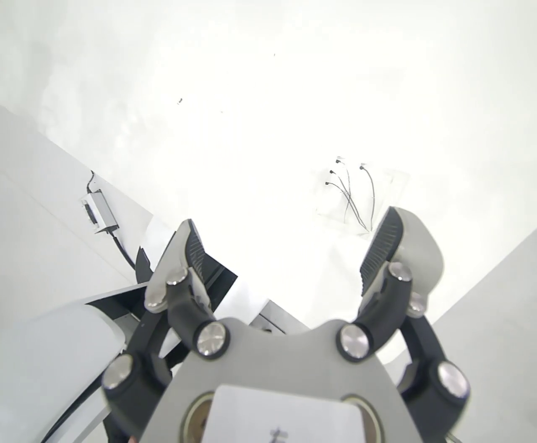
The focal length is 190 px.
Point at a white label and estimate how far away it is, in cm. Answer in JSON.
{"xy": [243, 414], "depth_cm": 4.3}
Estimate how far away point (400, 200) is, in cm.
25.9
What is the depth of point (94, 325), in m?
0.390
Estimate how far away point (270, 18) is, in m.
0.258
